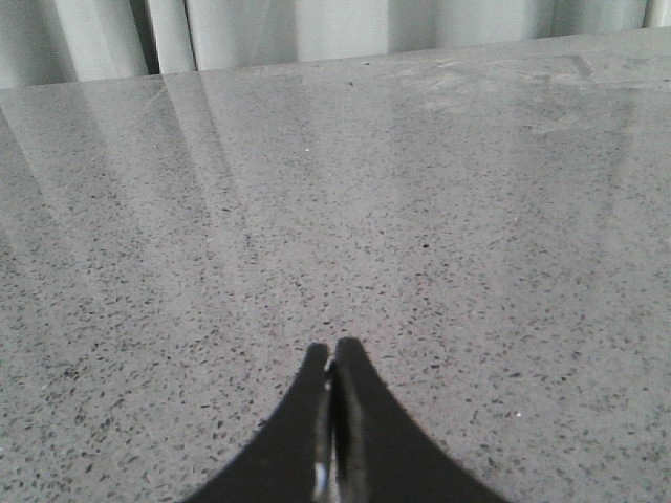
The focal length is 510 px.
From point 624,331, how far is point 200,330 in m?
0.17

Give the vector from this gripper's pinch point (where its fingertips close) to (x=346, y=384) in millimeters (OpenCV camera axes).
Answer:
(0, -6, -23)

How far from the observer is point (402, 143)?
38.1 centimetres

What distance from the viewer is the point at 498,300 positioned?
0.22m

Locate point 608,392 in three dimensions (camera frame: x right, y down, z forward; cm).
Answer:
(9.5, 5.2, 17.8)

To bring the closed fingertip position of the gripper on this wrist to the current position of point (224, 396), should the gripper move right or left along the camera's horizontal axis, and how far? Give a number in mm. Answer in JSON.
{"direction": "left", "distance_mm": 43}

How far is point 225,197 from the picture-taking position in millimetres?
330

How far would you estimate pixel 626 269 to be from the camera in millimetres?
233

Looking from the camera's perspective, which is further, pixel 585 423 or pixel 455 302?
pixel 455 302

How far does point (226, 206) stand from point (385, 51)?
38.3 centimetres

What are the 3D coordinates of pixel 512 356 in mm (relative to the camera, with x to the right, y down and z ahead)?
(68, 44, 196)

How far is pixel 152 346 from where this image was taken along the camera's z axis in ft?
0.72

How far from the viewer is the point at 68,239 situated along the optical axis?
30.2 cm

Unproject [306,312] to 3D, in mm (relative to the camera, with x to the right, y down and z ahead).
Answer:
(-11, 32, 228)

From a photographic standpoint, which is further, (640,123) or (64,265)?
(640,123)

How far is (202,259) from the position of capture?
0.27 metres

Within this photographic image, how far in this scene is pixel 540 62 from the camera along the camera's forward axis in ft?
1.71

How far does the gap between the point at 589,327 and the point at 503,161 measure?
158 millimetres

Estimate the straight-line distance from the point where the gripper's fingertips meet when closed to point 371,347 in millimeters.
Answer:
91

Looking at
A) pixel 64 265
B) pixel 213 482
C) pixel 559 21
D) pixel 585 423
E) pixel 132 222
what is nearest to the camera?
pixel 213 482

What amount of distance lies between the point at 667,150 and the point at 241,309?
28.5cm

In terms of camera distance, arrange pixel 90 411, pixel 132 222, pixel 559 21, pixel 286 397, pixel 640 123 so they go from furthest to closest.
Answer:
1. pixel 559 21
2. pixel 640 123
3. pixel 132 222
4. pixel 90 411
5. pixel 286 397

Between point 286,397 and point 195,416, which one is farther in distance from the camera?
point 195,416

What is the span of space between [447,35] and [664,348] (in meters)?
0.50

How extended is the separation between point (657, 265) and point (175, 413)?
0.21m

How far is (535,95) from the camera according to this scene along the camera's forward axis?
1.438 feet

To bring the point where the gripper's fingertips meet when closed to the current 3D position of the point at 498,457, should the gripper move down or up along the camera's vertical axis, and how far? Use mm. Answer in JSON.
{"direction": "down", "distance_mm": 36}
